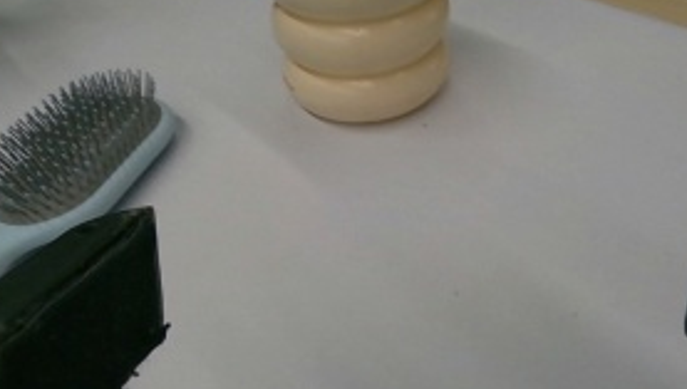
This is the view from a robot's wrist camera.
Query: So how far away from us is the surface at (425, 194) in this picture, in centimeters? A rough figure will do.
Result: about 27 cm
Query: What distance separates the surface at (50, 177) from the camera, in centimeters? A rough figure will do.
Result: about 28 cm
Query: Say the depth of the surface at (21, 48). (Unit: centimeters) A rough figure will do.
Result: about 44 cm
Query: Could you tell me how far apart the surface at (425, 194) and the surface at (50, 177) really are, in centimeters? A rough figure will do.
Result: about 19 cm
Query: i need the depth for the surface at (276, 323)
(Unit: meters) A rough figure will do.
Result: about 0.23 m
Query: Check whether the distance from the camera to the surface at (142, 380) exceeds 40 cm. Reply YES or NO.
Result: NO
